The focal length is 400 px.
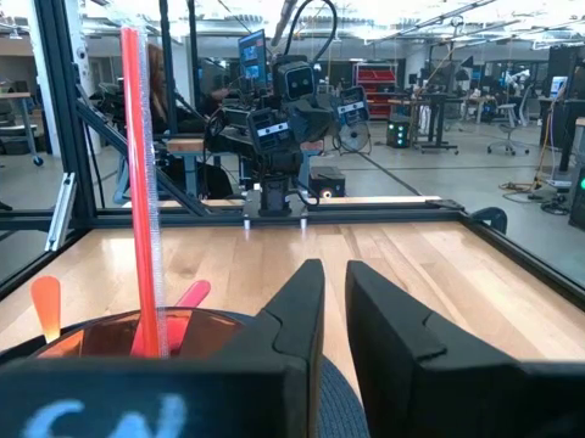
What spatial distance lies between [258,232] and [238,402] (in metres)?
0.703

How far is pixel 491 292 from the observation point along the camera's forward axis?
52.0cm

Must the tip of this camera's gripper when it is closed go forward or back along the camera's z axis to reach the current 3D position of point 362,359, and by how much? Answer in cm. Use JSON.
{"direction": "back", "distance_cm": 2.1}

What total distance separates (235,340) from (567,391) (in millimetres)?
44

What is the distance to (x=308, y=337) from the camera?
6.4cm

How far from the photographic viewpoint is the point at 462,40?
4.739 metres

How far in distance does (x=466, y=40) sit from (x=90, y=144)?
514.6 cm

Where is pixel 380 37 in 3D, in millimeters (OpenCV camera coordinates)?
(1070, -2205, 4703)

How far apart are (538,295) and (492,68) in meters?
5.195

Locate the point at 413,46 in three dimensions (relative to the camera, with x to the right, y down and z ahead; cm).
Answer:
(150.3, -213.6, 480.3)

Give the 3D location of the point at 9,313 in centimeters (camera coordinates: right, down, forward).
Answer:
(-33.1, 11.0, 46.0)

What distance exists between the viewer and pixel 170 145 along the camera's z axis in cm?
209.3

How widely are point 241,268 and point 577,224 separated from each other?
3.662 m

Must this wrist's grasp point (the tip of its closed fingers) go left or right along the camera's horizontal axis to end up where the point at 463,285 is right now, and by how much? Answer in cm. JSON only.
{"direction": "right", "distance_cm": 22.5}

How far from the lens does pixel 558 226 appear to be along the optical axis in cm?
325.2

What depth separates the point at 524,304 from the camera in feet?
1.603

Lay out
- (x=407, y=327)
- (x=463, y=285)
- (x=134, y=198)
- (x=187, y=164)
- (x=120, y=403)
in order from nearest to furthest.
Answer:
(x=120, y=403), (x=407, y=327), (x=134, y=198), (x=463, y=285), (x=187, y=164)

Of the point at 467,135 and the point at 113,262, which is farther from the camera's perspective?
the point at 467,135

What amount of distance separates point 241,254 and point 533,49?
5449 millimetres

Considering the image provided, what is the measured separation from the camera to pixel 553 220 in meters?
3.410

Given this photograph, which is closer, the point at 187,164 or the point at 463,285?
the point at 463,285

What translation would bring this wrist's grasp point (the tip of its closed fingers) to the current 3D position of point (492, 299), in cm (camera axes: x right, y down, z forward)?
(24.8, 8.7, 39.4)

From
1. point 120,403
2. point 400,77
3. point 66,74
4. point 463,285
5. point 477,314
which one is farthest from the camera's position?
point 400,77

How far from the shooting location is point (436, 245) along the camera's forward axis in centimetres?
68.0

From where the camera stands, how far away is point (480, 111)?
16.264 feet

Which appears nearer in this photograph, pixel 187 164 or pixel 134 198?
pixel 134 198

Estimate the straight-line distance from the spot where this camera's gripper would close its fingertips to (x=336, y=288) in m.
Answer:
0.431
